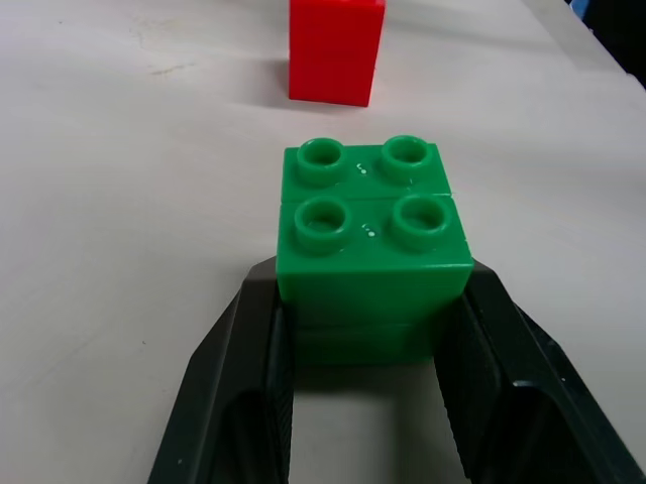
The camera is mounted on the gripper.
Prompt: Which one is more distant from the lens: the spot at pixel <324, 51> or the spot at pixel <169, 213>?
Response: spot at pixel <324, 51>

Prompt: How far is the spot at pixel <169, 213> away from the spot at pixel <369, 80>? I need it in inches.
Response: 3.5

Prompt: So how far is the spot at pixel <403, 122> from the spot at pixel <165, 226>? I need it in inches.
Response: 3.7

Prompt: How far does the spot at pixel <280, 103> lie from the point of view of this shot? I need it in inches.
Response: 6.0

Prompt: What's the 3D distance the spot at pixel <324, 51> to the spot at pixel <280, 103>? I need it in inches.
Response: 1.0

